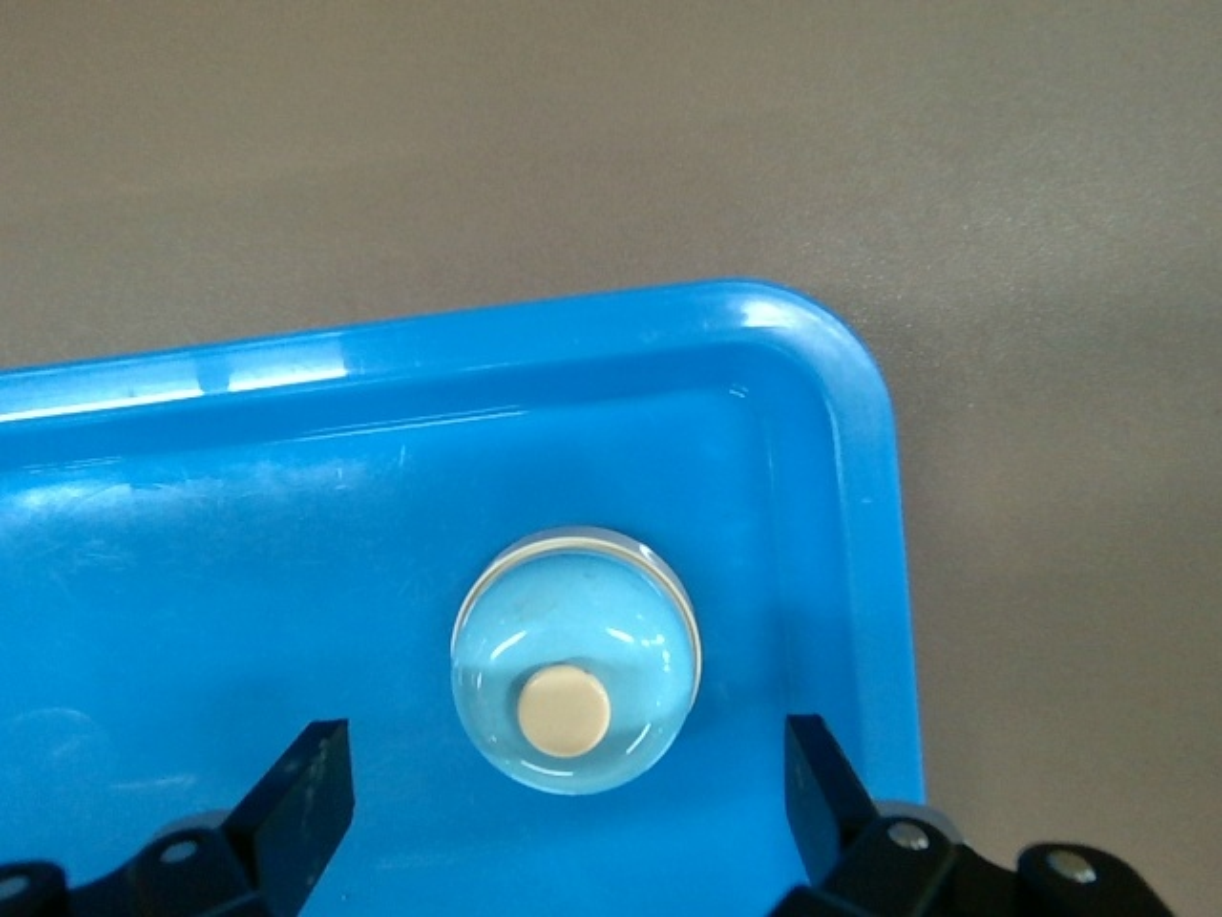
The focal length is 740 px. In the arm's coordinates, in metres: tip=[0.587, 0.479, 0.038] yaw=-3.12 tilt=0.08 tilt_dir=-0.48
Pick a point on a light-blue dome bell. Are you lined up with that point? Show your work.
Light-blue dome bell: pixel (571, 650)
Where the gripper would land: (566, 730)
Gap right in the picture ≈ 0.001 m
Gap up in the picture ≈ 0.018 m
Picture right, in the arm's axes = (cos(yaw), sin(yaw)) = (cos(-3.12), sin(-3.12)) = (-1.000, -0.022)
Picture up, in the arm's axes = (-sin(yaw), cos(yaw)) = (0.022, -1.000)
Move = gap right × picture right + gap up × picture up = 0.001 × (-1.000, -0.022) + 0.018 × (0.022, -1.000) = (-0.001, -0.018) m
Target = tip + move = (0.587, 0.479) + (-0.001, -0.018) = (0.586, 0.461) m
Distance to move = √((-0.001)² + (-0.018)²) = 0.018 m
Lined up (within 0.02 m)? 0.018 < 0.02, so yes
